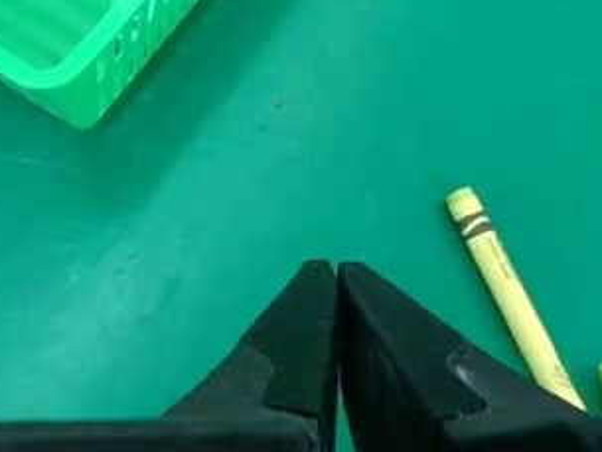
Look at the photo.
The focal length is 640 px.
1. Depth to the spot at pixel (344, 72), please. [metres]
0.209 metres
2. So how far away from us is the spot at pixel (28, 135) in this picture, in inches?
7.3 inches
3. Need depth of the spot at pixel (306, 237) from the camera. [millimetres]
192 millimetres
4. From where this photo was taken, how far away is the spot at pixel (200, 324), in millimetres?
180 millimetres
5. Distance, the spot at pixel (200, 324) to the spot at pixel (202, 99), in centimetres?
6.9 centimetres
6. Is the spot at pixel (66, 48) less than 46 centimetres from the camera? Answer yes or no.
yes
